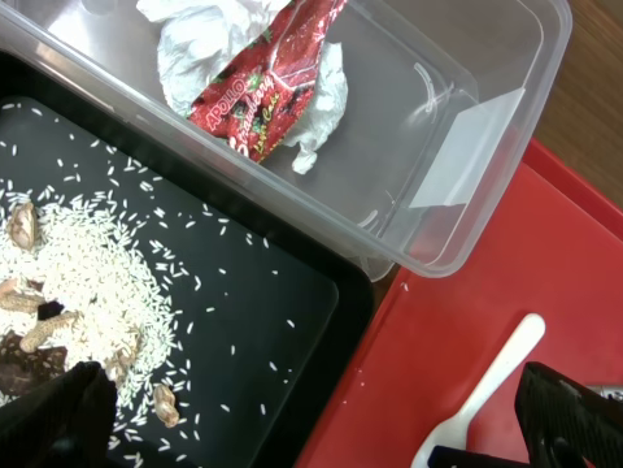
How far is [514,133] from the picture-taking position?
0.757 ft

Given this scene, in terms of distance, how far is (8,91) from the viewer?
25.0 cm

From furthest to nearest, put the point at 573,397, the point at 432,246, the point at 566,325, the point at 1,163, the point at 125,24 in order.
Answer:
1. the point at 566,325
2. the point at 125,24
3. the point at 1,163
4. the point at 432,246
5. the point at 573,397

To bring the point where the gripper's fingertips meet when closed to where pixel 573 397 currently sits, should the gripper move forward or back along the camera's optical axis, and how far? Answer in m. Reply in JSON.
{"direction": "back", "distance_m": 0.021}

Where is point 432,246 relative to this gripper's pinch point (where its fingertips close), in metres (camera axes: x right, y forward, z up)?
(0.066, 0.134, 0.027)

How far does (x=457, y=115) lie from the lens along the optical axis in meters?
0.310

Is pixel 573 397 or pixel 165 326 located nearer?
pixel 573 397

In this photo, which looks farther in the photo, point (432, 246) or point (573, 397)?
point (432, 246)

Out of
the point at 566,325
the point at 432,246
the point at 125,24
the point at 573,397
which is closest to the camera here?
the point at 573,397

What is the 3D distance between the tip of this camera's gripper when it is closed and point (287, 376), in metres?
0.202

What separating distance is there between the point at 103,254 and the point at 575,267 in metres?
0.367

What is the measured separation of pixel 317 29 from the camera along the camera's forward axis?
24.2 centimetres

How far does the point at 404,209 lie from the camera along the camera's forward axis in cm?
29.7

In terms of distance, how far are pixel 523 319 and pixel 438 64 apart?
214 mm

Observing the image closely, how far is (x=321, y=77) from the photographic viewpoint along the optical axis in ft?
0.854

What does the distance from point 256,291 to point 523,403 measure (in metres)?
0.210

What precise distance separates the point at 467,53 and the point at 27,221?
316mm

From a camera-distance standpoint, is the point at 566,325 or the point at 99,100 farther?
the point at 566,325

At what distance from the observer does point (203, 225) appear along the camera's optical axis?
278 millimetres

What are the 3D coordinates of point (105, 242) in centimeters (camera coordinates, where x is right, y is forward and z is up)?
(-12.7, 26.1, -0.5)

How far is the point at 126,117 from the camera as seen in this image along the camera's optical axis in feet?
0.791

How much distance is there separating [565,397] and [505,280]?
28.2 centimetres

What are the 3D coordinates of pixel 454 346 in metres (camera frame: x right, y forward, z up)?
(0.110, 0.320, -0.086)

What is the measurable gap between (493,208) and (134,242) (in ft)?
0.697

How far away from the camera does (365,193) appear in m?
0.306

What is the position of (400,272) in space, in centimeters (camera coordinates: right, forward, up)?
(6.6, 31.2, -2.8)

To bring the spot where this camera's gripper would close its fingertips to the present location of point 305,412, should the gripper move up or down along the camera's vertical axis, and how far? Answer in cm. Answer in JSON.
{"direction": "down", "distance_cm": 8.0}
